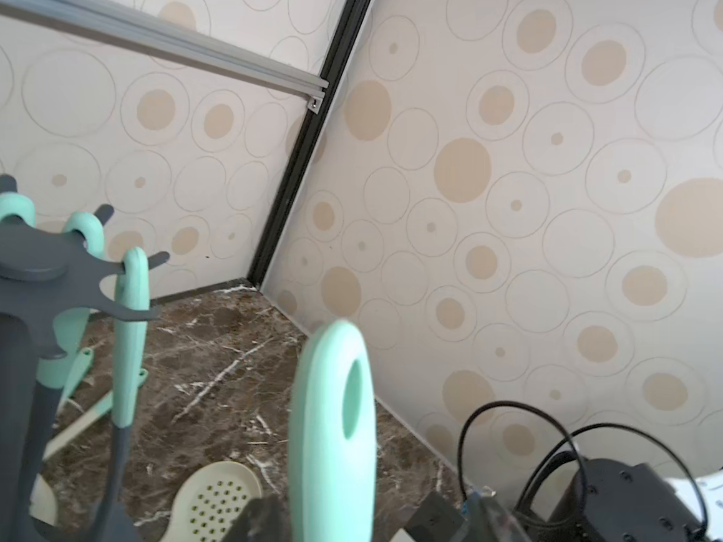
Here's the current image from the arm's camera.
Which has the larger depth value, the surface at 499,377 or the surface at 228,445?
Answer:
surface at 499,377
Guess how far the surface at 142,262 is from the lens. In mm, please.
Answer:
182
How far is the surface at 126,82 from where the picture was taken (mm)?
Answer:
571
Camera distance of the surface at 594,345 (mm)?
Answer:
673
